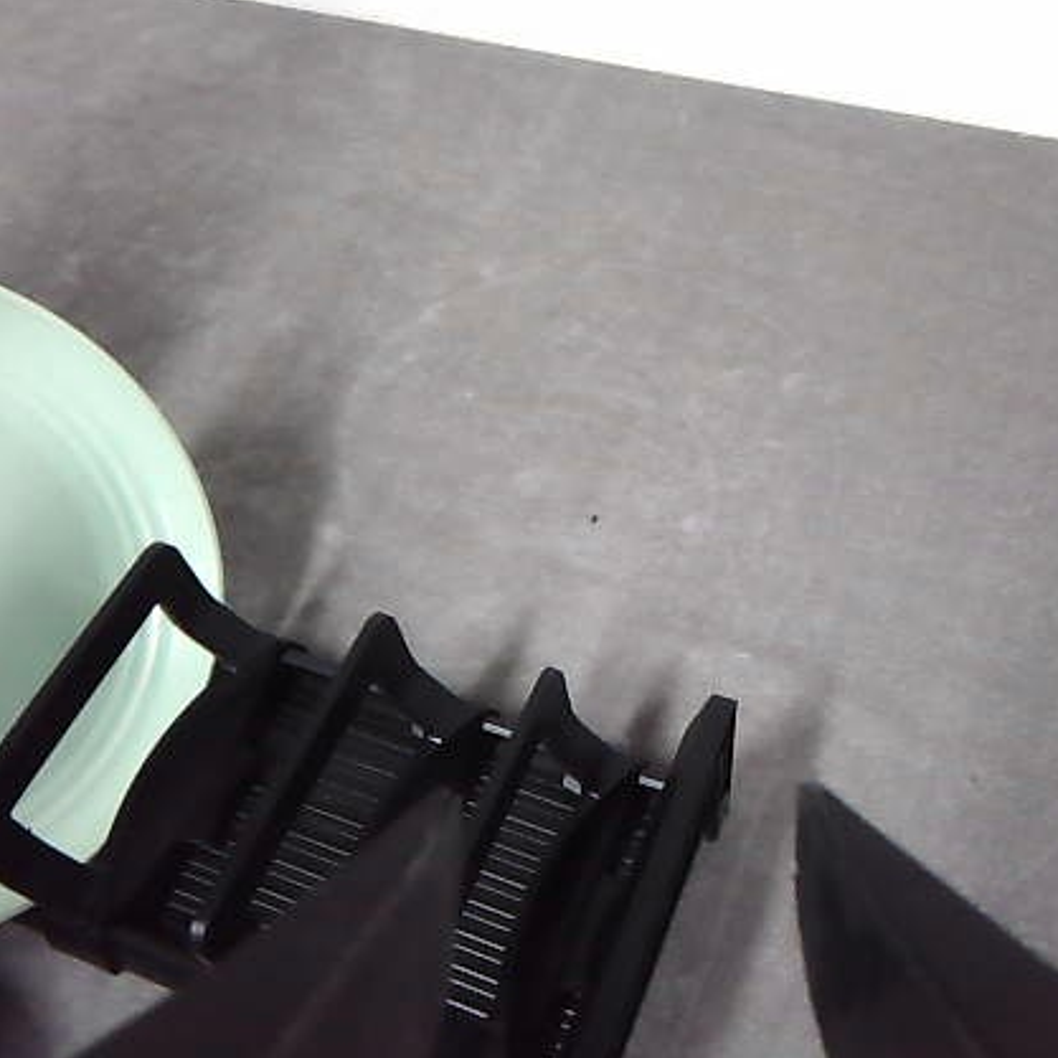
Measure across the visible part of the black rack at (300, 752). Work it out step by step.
True size ≈ 18.8 cm
Edge pixels: (27, 708), (662, 937)
Apparent size = sqrt((662 - 27)^2 + (937 - 708)^2) = 675 px
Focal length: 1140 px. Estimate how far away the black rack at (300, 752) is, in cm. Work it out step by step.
Distance = focal length * true size / apparent size = 1140 * 18.8 / 675 = 31.8 cm
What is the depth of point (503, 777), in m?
0.310
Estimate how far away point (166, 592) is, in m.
0.357
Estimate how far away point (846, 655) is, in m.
0.410
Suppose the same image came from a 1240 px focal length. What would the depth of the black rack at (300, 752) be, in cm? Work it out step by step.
Distance = focal length * true size / apparent size = 1240 * 18.8 / 675 = 34.5 cm
